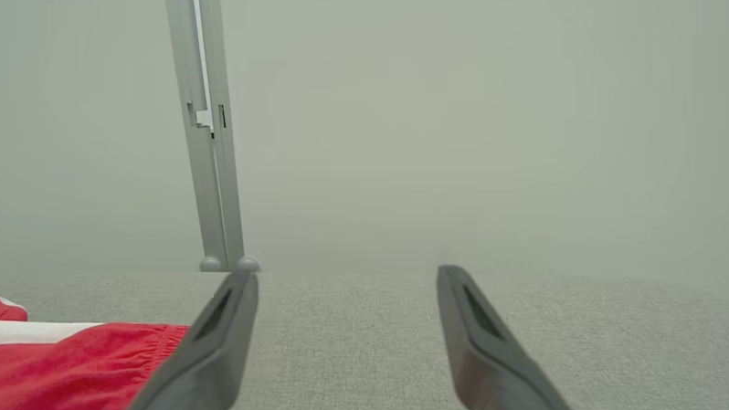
> how far is it the spot at 87,102 to the spot at 140,183
In m, please.
0.147 meters
> Need depth of the spot at 140,183 from the camera. In m, please.
0.740 meters
> Estimate depth: the spot at 87,102. In m, please.
0.697 meters
> Which is more close to camera, the spot at 126,118 or the spot at 558,326?
the spot at 558,326
> how far away is the spot at 531,127 from the camera in this shot
In m, please.
0.713 meters
> I wonder if the spot at 649,155 is further away from the camera than the spot at 406,281. (yes/no)
yes
> how far the spot at 531,127 from the spot at 126,118
In m, please.
0.631 meters
